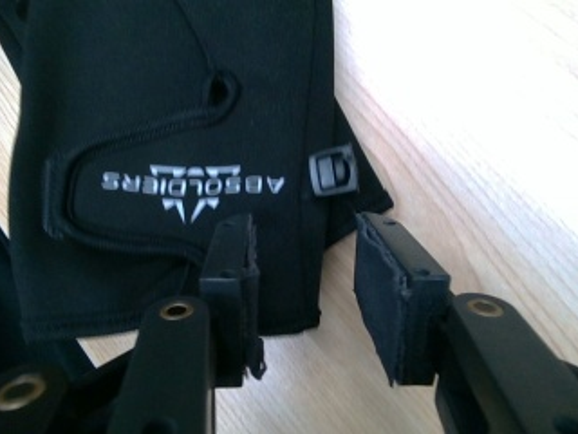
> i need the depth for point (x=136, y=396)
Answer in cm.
5.0
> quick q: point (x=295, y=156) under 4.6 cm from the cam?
No
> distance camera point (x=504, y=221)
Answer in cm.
12.5
